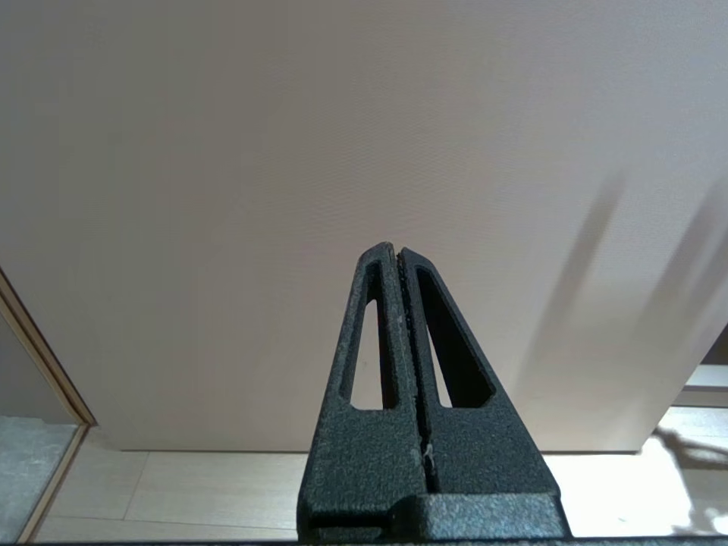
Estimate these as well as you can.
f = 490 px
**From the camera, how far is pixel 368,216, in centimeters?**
About 56.4 centimeters.

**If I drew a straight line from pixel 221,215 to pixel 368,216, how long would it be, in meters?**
They're about 0.171 meters apart.

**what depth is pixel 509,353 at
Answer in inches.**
Around 27.6 inches.

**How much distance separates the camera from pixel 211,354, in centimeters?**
The camera is 72.7 centimeters from pixel 211,354.

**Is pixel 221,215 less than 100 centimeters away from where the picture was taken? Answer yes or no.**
Yes.

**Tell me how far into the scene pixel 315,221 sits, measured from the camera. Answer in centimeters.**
I'd say 57.1 centimeters.

